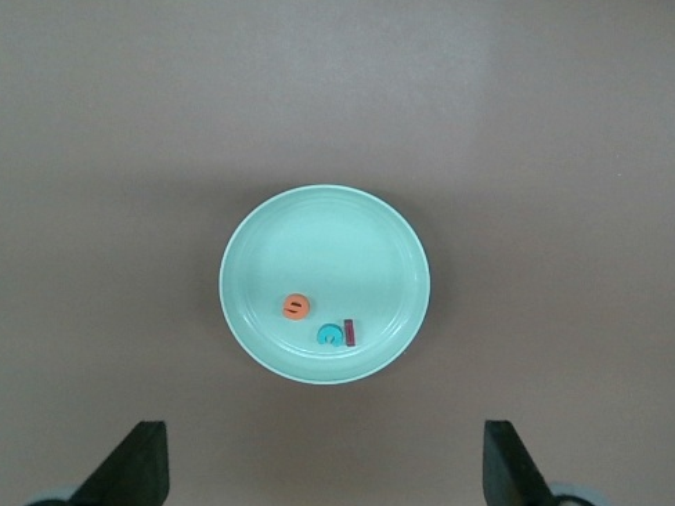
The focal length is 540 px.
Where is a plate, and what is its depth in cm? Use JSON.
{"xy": [327, 244], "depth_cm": 51.8}
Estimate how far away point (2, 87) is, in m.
0.479
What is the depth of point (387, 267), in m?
0.524
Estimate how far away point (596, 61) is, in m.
0.496
